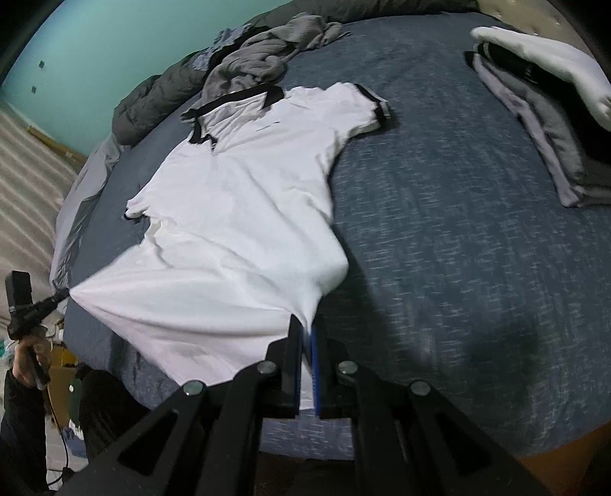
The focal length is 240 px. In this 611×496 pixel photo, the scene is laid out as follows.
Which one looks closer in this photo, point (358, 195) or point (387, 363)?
point (387, 363)

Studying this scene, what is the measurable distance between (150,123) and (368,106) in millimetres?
1059

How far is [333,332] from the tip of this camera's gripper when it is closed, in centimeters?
8.6

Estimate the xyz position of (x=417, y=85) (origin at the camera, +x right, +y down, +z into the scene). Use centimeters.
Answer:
(18.8, -29.2, 27.5)

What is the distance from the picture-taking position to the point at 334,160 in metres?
0.287

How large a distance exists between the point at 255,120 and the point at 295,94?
0.306 feet

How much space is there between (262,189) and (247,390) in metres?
0.281

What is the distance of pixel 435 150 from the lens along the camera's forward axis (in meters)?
0.226

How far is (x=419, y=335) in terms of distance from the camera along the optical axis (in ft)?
0.560

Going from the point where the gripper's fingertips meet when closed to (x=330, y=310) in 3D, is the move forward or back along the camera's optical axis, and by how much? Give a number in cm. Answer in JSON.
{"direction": "forward", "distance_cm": 8.5}

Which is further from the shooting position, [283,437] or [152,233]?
[152,233]

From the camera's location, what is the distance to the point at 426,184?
218mm

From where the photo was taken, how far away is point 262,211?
0.933 feet

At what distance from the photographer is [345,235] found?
239 millimetres

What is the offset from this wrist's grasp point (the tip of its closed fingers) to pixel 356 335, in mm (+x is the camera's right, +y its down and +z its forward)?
(44, 29, 66)

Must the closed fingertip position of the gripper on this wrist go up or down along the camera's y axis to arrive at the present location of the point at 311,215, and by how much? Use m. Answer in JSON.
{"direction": "up", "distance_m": 0.085}

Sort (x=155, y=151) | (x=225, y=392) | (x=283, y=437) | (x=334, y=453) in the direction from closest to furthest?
(x=225, y=392)
(x=334, y=453)
(x=283, y=437)
(x=155, y=151)

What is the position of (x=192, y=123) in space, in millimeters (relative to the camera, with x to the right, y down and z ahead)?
(-320, -392, 531)

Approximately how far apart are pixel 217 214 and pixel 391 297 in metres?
0.264

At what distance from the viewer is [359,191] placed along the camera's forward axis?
0.252 m

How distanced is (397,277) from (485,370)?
0.117m

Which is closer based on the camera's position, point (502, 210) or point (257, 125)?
point (502, 210)

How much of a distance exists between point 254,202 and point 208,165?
19.4 cm

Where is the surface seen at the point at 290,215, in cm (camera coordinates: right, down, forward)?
(-1.6, -5.1, 26.5)

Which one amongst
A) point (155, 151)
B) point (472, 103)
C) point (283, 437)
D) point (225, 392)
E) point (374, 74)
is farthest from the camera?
point (155, 151)

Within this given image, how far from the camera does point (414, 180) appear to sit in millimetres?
227

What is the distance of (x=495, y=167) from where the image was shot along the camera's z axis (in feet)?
0.601
